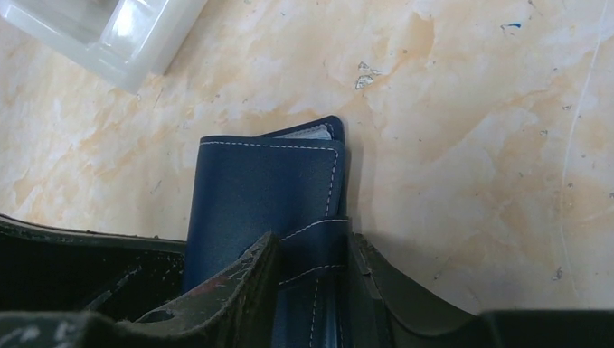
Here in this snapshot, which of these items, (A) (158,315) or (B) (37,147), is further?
(B) (37,147)

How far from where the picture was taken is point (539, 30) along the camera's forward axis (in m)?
0.129

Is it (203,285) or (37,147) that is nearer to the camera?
(203,285)

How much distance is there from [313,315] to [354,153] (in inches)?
2.59

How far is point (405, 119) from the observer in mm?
151

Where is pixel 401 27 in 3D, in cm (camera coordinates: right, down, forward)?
(3.9, -6.0, 16.0)

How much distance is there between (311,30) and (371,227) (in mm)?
99

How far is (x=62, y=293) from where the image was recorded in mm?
144

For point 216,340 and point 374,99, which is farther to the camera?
point 374,99

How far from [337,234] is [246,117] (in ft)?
0.292

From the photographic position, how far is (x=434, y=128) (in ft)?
0.471

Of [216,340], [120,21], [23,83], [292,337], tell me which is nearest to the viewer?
[216,340]

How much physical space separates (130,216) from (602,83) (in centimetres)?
24.4

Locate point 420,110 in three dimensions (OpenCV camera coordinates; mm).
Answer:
(43, -24, 149)

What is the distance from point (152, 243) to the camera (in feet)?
0.547

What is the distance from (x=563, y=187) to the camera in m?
0.116

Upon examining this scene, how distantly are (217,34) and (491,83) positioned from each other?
0.515 ft

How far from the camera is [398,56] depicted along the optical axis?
0.158 m

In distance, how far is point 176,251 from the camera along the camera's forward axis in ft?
0.564

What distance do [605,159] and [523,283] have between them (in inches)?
1.75

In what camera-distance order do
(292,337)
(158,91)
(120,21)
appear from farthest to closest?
(158,91)
(120,21)
(292,337)

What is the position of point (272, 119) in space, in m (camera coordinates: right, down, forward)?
(-0.016, -0.026, 0.192)

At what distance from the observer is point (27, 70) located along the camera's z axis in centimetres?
39.2
